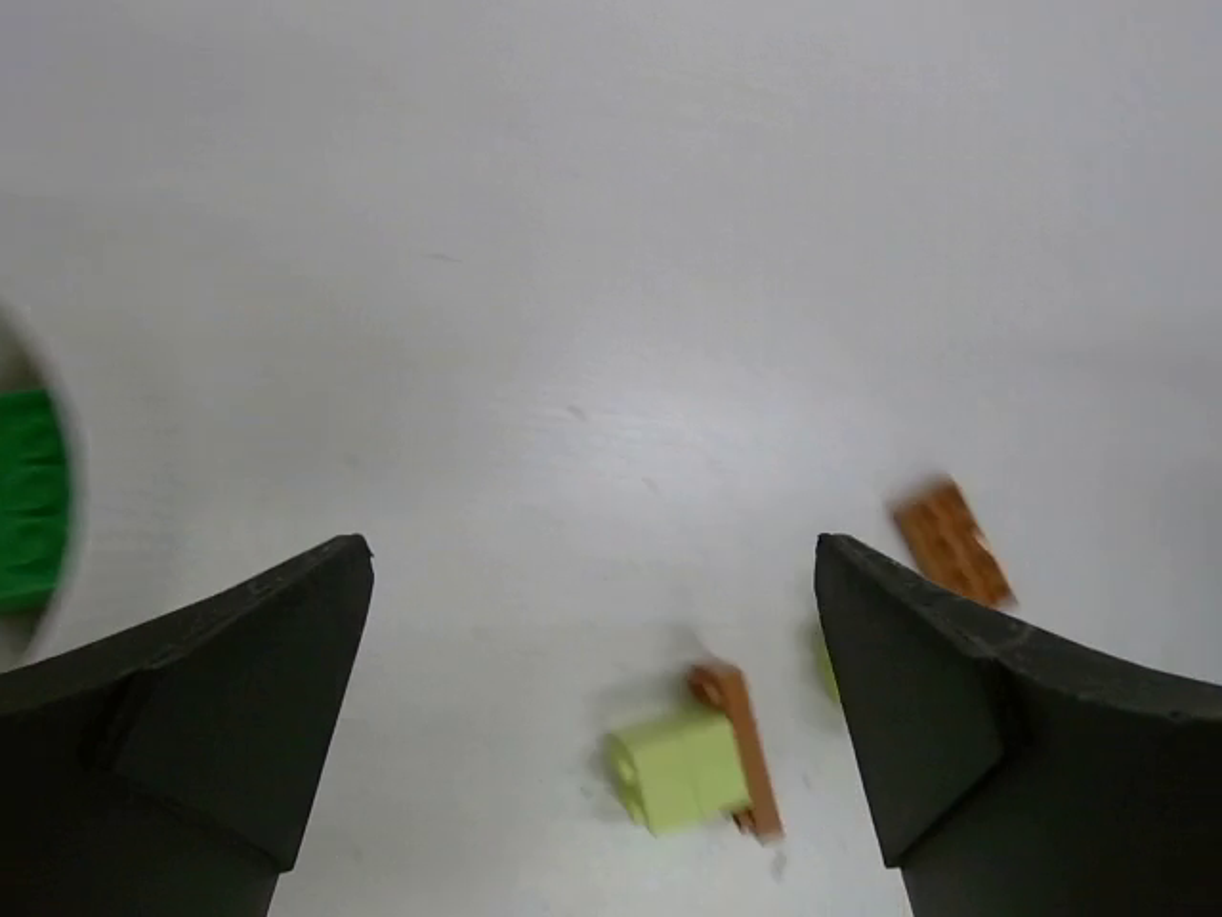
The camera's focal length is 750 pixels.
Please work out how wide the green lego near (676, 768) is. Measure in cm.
about 4.5 centimeters
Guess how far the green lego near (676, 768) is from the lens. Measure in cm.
about 26.6 centimeters
